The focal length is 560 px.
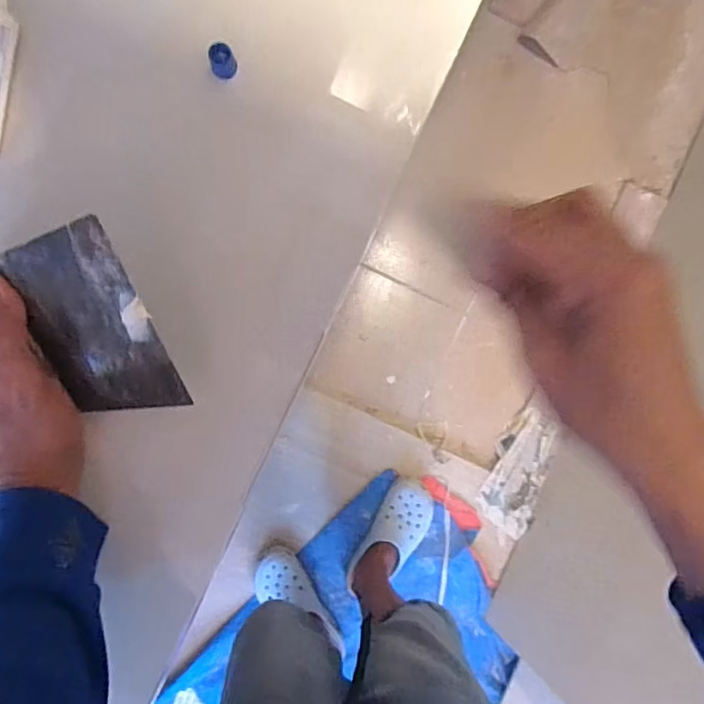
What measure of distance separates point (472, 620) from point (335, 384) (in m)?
0.610

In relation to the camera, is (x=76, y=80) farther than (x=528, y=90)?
No

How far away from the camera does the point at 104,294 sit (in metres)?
0.311

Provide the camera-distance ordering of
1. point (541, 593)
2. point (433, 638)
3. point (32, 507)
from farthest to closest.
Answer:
point (541, 593), point (433, 638), point (32, 507)

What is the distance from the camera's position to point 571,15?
1297mm

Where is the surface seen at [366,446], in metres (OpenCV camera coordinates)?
(0.031, 0.210, 1.245)

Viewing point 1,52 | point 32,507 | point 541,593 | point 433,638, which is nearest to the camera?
point 32,507

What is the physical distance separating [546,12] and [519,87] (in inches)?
6.52

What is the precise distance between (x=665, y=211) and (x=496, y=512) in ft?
2.570

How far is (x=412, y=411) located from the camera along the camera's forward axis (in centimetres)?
129.5

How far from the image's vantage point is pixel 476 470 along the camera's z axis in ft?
4.157

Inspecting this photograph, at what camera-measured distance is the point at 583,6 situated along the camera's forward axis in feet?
4.246

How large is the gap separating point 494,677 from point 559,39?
1453mm

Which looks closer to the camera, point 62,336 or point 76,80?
point 62,336

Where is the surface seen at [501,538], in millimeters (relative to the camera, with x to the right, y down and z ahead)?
(338, 422, 1267)

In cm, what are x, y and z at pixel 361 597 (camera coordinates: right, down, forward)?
(2.1, 51.2, 117.2)

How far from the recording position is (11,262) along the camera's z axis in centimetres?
30.8

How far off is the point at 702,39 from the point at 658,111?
20.8 cm

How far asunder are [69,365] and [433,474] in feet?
3.275

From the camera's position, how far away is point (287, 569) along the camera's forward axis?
1208 mm

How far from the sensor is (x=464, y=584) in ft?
4.037

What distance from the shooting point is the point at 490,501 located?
1269mm

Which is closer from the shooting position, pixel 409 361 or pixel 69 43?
pixel 69 43
